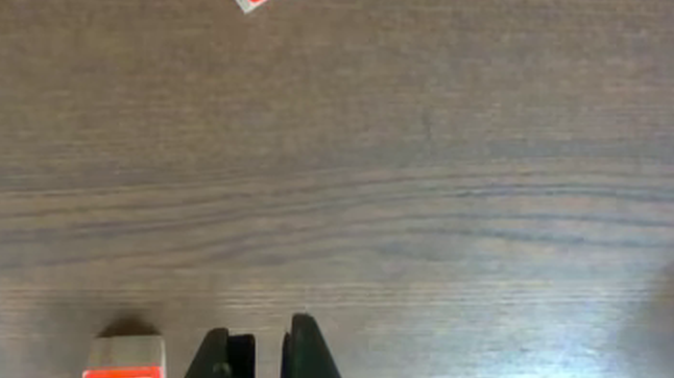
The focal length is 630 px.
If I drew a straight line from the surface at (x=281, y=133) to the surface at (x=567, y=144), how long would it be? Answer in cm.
Roughly 12.6 cm
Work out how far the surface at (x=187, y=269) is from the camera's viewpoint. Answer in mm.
Roughly 260 mm
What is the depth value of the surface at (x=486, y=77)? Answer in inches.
Roughly 10.8 in
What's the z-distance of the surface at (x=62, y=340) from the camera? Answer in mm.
Roughly 253 mm
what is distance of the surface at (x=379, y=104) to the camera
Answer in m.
Roughly 0.267 m
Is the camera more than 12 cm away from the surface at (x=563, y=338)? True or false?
True
